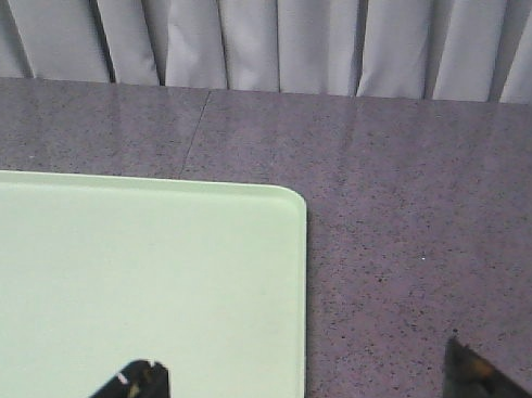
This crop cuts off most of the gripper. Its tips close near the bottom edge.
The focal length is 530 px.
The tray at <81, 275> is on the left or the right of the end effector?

left

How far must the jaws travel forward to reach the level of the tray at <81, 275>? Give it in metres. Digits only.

0.277

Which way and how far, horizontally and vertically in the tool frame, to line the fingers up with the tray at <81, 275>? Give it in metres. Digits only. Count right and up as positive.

[-0.165, -0.093]

